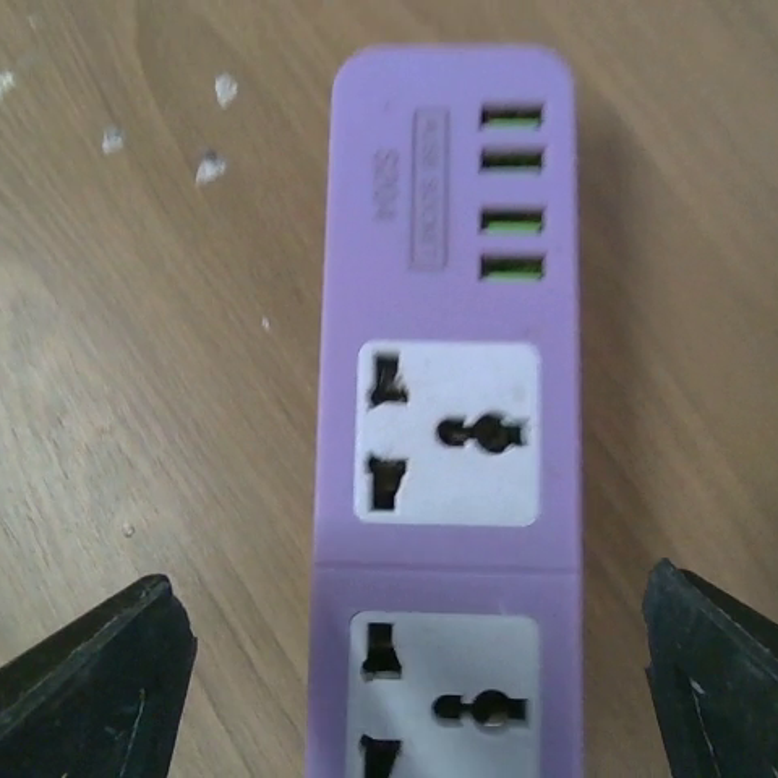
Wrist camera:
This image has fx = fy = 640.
Determine the left-right offset of the purple power strip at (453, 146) from the fingertips. (Unit: meters) Use a full sentence.
With respect to the gripper tips, the lateral displacement of the purple power strip is 0.007 m right.
Vertical misalignment, gripper frame, to the purple power strip: how much and which way (meters)? Use a full sentence.
The up/down move of the end effector in its own frame that lines it up with the purple power strip is 0.060 m up.
How far in the gripper's pointing direction does the purple power strip lie beyond the fingertips (meters)? Use a full sentence.
The gripper's remaining advance to be level with the purple power strip is 0.059 m.
